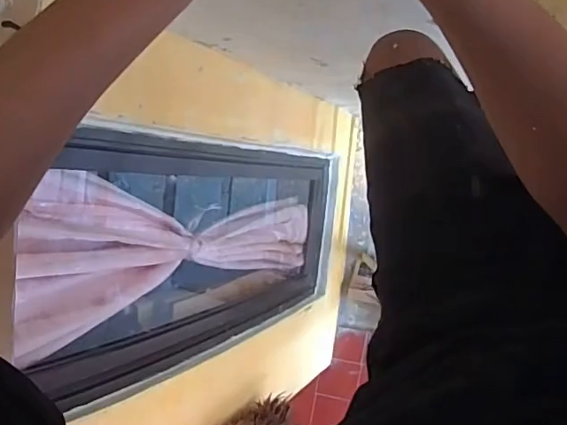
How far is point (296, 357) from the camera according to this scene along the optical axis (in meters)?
2.028

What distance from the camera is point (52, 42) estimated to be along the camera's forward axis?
0.251 metres

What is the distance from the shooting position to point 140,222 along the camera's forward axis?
50.18 inches

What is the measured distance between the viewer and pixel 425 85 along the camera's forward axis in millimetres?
553

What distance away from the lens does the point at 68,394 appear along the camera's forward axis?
0.967 m

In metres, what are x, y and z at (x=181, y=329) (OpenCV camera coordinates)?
(-0.268, 0.326, 1.453)

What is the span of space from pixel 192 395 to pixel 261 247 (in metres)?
0.718

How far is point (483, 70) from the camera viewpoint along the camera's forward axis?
0.984 feet

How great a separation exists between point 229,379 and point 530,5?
57.91 inches

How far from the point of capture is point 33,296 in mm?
995

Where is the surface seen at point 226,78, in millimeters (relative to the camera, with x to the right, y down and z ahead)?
(-137, -327, 1298)

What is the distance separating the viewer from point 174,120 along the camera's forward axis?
1159 mm

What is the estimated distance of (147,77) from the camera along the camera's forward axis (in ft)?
3.323

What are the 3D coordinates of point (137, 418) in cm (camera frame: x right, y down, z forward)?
(-30.8, 47.6, 114.4)
